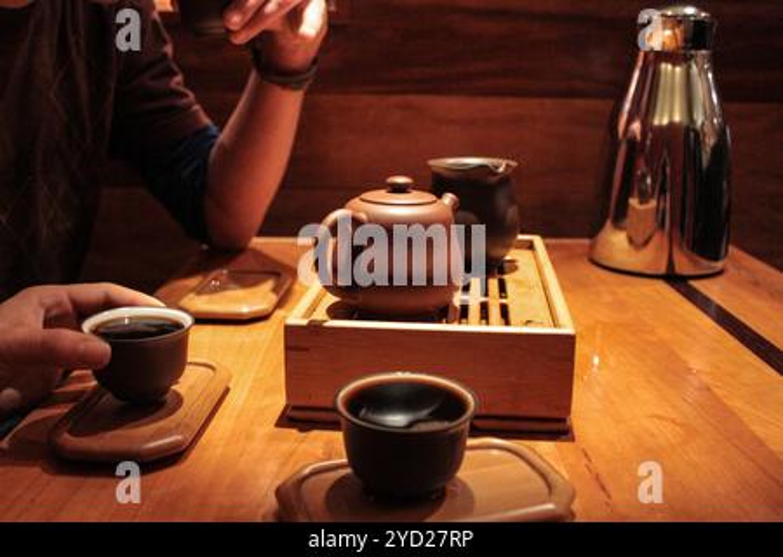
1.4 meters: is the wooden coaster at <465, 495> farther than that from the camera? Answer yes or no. No
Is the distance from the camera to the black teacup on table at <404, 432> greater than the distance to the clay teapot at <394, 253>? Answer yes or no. No
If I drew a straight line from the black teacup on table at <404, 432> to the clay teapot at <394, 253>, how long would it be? 0.165 meters
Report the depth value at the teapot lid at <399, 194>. 0.813 meters
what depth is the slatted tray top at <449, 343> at 0.774 meters
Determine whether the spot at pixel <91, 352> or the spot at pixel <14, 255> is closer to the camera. The spot at pixel <91, 352>
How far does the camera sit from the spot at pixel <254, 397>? 0.820 meters
